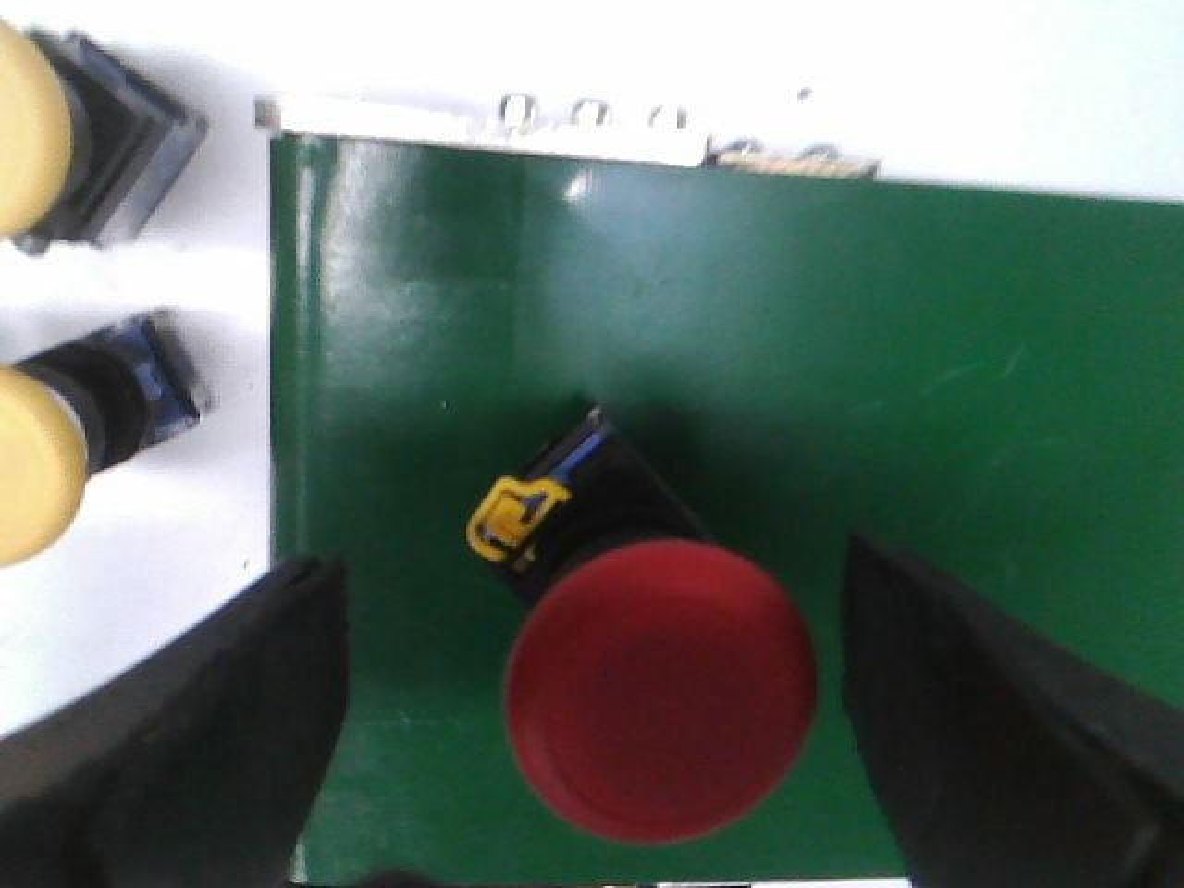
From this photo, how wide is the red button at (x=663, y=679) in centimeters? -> 4.0
